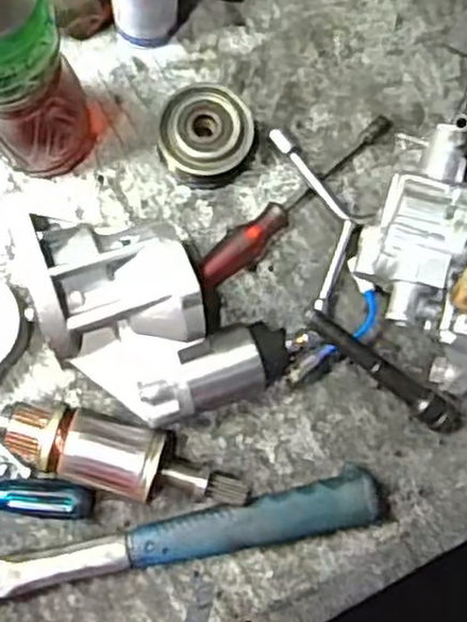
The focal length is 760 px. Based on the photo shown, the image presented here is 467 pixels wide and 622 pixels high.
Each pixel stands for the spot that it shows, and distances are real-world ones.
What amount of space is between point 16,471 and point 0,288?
13.5 centimetres

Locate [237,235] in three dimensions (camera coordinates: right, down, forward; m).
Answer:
(0.003, -0.057, 0.576)

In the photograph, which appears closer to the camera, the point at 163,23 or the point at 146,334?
the point at 146,334

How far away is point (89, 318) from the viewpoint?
1.626 feet

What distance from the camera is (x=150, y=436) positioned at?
0.522 meters

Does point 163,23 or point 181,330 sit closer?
point 181,330

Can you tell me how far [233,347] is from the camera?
527 millimetres

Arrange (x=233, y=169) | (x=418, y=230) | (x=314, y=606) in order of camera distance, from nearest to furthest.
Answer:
1. (x=418, y=230)
2. (x=314, y=606)
3. (x=233, y=169)

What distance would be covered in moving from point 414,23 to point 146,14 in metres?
0.226

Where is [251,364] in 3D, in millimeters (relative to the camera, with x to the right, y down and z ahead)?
(12, 37, 528)

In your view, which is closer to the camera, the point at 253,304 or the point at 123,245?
the point at 123,245

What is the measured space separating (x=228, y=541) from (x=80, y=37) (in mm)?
411

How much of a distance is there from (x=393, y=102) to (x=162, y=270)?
0.866 feet

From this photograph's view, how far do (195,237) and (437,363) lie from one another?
0.206 meters

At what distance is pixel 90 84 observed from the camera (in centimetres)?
61.0

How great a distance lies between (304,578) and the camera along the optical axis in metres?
0.550

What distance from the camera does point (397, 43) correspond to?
63.4cm

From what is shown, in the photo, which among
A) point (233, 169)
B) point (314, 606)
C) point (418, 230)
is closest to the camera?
point (418, 230)

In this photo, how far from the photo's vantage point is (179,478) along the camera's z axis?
1.719ft

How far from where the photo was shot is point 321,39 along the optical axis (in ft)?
2.066

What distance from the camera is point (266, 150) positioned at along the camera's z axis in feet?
2.001

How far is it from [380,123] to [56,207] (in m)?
0.264

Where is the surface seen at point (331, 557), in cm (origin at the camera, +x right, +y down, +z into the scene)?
(7.1, 18.0, 55.4)
